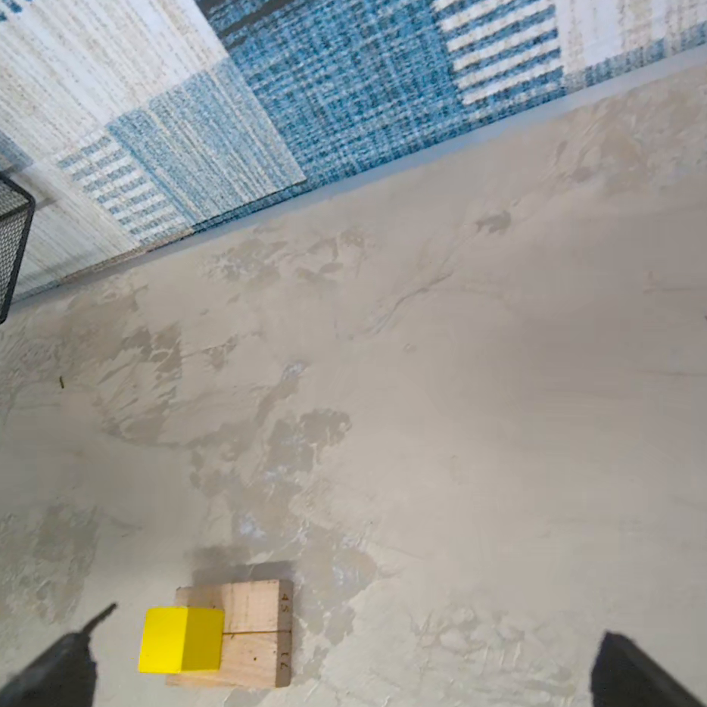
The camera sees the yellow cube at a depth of twenty-six centimetres.
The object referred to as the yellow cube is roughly four centimetres long.
